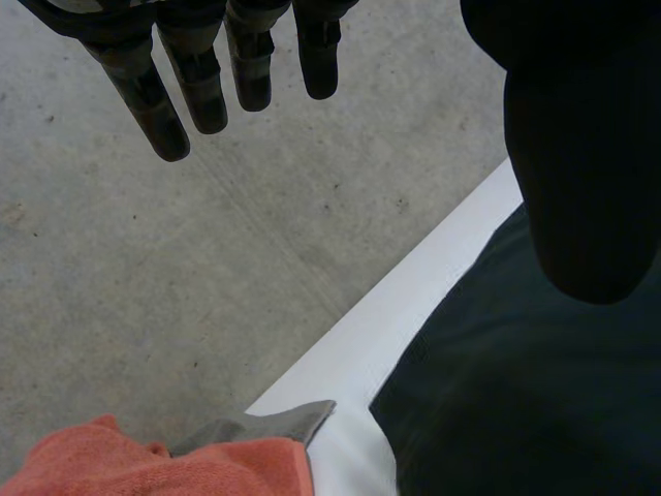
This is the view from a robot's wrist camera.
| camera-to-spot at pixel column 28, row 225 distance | 0.533 metres |
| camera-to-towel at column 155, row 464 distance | 0.345 metres |
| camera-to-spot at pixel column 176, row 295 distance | 0.582 metres |
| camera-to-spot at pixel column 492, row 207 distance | 0.595 metres |
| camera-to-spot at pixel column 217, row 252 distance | 0.605 metres |
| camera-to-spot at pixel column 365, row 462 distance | 0.295 metres |
